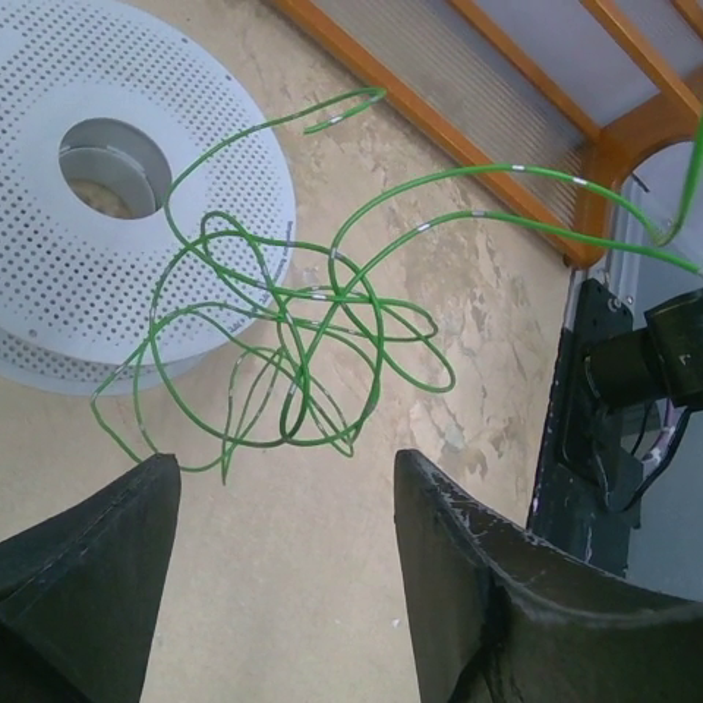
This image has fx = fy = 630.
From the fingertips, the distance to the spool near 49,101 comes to 23.7 cm.
